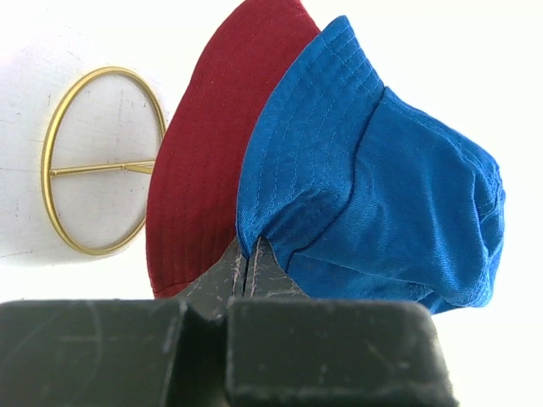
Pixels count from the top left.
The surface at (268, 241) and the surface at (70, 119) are 0.165 meters apart.
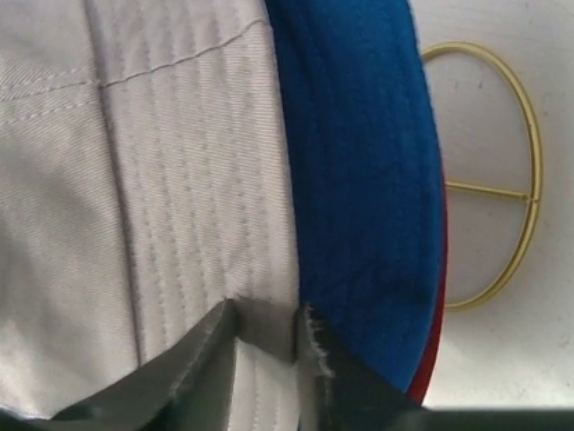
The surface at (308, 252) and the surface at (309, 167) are 0.024 meters apart.
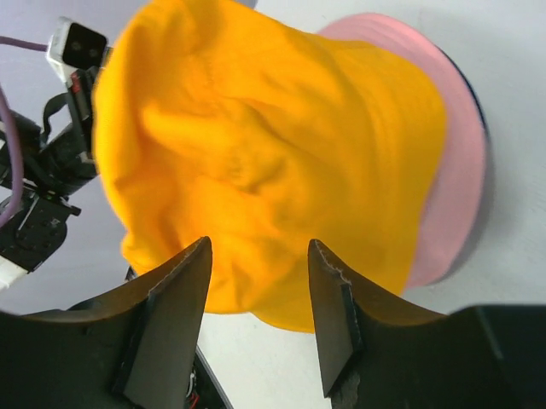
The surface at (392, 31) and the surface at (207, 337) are 0.537 meters apart.
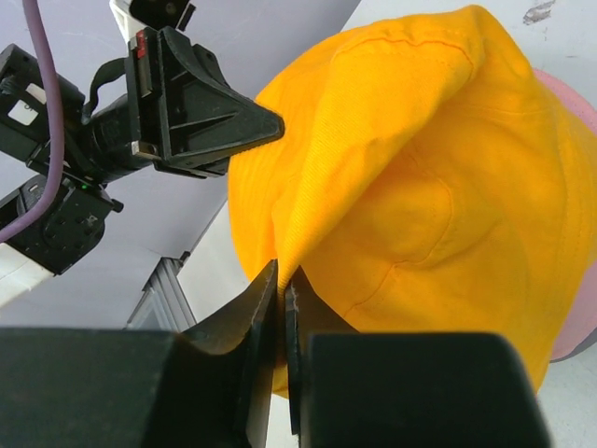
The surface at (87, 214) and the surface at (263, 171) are 0.174 meters apart.
